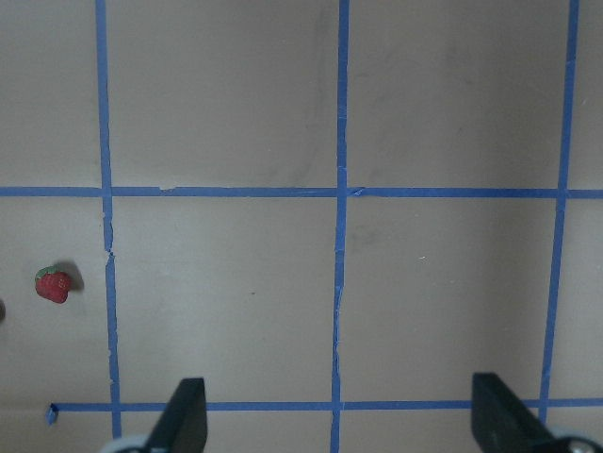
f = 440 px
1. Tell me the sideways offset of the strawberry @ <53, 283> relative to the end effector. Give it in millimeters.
Something like 262mm to the left.
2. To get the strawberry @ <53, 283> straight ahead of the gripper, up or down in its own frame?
Go down.
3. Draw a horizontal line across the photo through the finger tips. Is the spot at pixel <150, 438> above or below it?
The spot at pixel <150, 438> appears below the finger tips in the photo.
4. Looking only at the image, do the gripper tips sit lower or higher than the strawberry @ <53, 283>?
The gripper tips are lower in the image.
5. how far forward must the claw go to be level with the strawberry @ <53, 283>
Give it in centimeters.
26.7cm or so.
